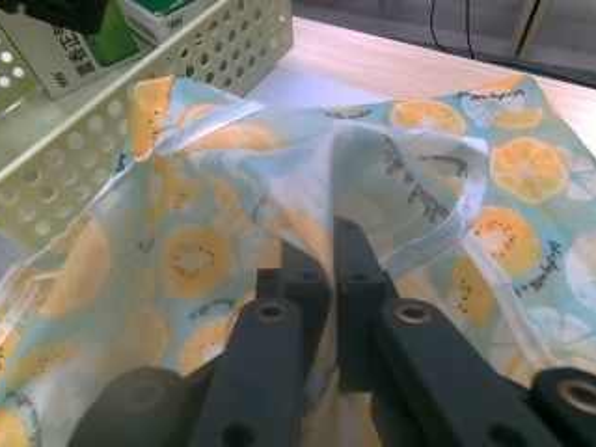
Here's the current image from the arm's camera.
(1) Compare the depth of pixel <15, 23> and pixel <423, 190>. Which is farther?
Solution: Seen from the camera, of pixel <15, 23> and pixel <423, 190> the further one is pixel <15, 23>.
(2) Pixel <270, 319> and pixel <509, 58>: which one is nearer to the camera?
Solution: Of pixel <270, 319> and pixel <509, 58>, the shallower in depth is pixel <270, 319>.
(3) Is pixel <332, 19> or pixel <325, 146> the nearer one?
Solution: In the depth comparison of pixel <332, 19> and pixel <325, 146>, the closer one is pixel <325, 146>.
(4) How far is pixel <285, 185> from where the picture was taken?
Solution: Pixel <285, 185> has a depth from the camera of 109 mm.
(5) distance pixel <423, 190> and pixel <15, 23>
Solution: The Euclidean distance from pixel <423, 190> to pixel <15, 23> measures 330 mm.
(6) how far between pixel <325, 146> and pixel <270, 319>
Solution: The 3D distance between pixel <325, 146> and pixel <270, 319> comes to 64 mm.
